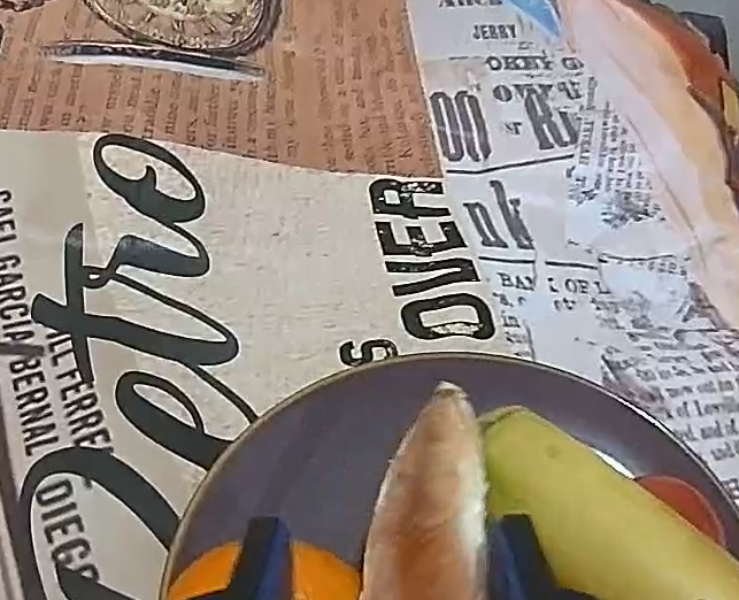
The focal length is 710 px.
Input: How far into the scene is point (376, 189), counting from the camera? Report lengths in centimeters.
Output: 37.0
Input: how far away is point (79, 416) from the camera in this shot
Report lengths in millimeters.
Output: 233
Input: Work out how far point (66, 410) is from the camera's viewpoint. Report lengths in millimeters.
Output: 235
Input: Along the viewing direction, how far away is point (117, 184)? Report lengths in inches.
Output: 12.6
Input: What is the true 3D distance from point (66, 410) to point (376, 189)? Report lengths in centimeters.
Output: 20.1
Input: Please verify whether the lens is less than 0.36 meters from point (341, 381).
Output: yes
